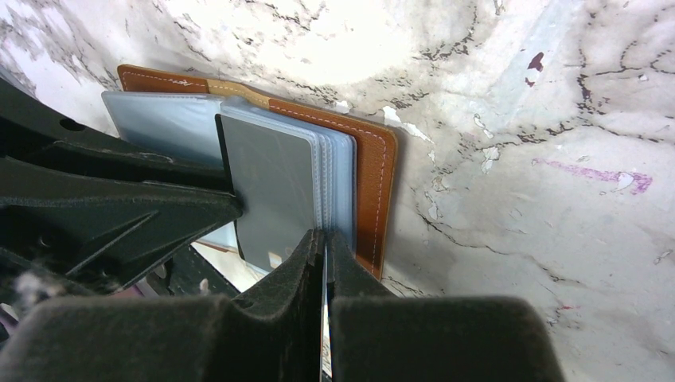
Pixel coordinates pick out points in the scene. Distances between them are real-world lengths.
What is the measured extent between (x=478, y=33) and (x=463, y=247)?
0.070 meters

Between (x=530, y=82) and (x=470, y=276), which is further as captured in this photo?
(x=470, y=276)

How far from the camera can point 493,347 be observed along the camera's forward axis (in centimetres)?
3.0

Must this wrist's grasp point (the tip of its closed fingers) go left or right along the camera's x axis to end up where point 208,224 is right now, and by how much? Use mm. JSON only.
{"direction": "left", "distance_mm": 58}

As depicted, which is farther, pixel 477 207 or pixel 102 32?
pixel 102 32

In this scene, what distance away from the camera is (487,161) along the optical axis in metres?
0.106

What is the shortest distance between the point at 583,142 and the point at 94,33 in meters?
0.278

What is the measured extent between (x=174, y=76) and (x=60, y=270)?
0.334 ft

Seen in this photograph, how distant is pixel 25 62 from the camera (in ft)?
1.086

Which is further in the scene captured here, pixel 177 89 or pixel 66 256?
pixel 177 89

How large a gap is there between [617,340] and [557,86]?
0.262ft

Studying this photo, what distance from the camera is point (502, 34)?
9.0 centimetres

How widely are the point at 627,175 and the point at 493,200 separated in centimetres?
3.4

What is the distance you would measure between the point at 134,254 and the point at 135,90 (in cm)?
9.1

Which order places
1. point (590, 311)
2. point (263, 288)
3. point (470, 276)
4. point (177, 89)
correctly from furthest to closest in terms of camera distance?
point (177, 89)
point (470, 276)
point (590, 311)
point (263, 288)

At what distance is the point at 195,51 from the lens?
6.67 inches

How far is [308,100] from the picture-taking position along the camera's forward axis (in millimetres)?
139

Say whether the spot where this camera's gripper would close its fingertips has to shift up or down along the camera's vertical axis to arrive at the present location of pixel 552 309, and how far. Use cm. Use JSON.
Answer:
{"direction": "down", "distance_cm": 2.0}

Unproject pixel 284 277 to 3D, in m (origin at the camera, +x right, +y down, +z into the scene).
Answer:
(-0.014, 0.022, 0.091)

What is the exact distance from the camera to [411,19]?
103 mm

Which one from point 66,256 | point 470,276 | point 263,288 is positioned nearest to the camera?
point 263,288

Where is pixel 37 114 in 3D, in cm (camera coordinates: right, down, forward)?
(-13.3, -3.5, 15.1)

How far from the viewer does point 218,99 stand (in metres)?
0.150

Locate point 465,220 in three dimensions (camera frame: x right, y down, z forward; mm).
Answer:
(43, 10, 119)

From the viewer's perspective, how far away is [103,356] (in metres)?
0.030

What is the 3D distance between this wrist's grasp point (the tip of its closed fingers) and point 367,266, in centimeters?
2.2

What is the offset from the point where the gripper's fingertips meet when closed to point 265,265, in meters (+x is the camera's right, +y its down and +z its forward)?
(-0.035, 0.021, 0.041)
